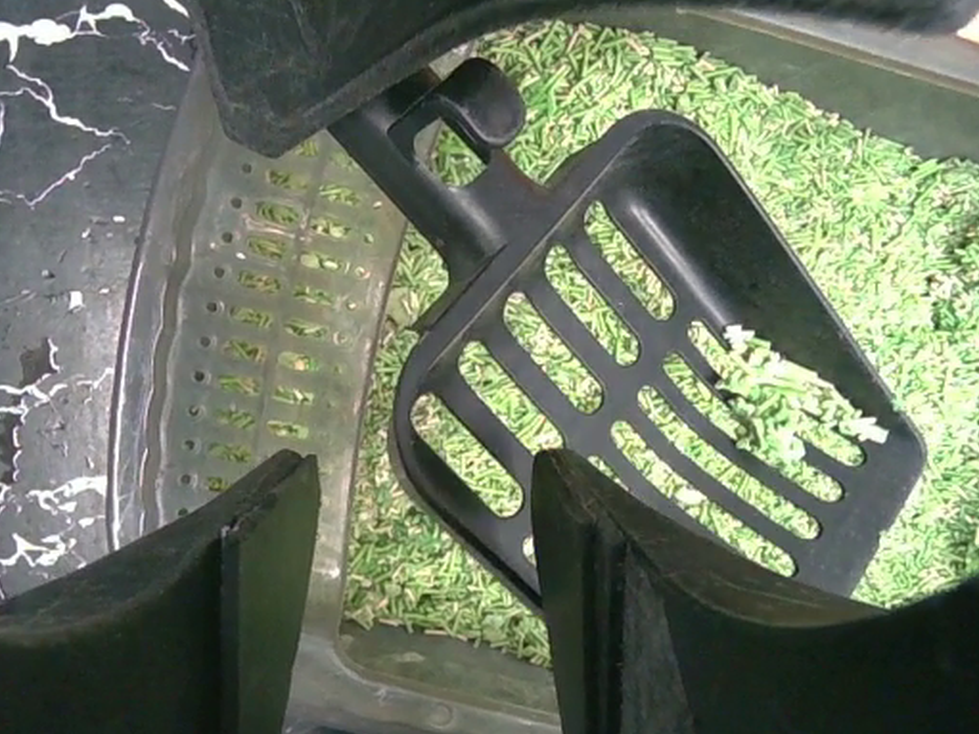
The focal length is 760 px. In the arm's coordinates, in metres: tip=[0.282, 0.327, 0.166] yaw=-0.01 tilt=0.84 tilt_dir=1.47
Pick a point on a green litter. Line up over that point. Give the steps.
Green litter: at (926, 252)
Spot straight below the gripper: (399, 454)
Offset right in the image: about 0.220 m
Offset up in the image: about 0.057 m
Image right, in the arm's axes = (cos(yaw), sin(yaw)) = (cos(-0.01), sin(-0.01)) = (1.000, -0.010)
Image up, in the arm's axes = (-sin(yaw), cos(yaw)) = (0.010, 1.000)
Move = offset right * image right + offset up * image up = 0.220 * (1.000, -0.010) + 0.057 * (0.010, 1.000) = (0.221, 0.055) m
New position = tip + move = (0.282, 0.327) + (0.221, 0.055) = (0.503, 0.382) m
Distance to move = sqrt(0.221^2 + 0.055^2) = 0.228 m
Lined up before moving (within 0.02 m)? 0.228 >= 0.02, so no
